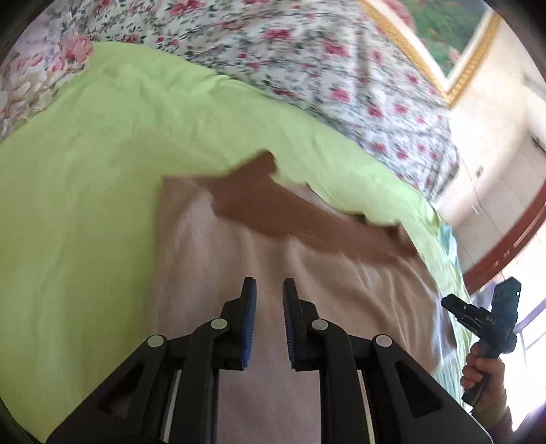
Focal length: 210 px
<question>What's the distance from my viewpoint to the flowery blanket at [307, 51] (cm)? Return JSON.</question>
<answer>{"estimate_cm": 31.2}</answer>
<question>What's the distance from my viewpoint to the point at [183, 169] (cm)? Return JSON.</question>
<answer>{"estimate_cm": 25.4}</answer>
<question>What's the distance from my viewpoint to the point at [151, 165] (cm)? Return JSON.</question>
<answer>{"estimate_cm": 22.8}</answer>
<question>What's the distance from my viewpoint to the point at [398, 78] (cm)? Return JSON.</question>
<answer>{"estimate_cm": 39.8}</answer>
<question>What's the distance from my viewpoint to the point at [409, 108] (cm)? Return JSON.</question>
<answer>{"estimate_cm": 47.1}</answer>
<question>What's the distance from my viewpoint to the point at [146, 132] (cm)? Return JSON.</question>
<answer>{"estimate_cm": 25.4}</answer>
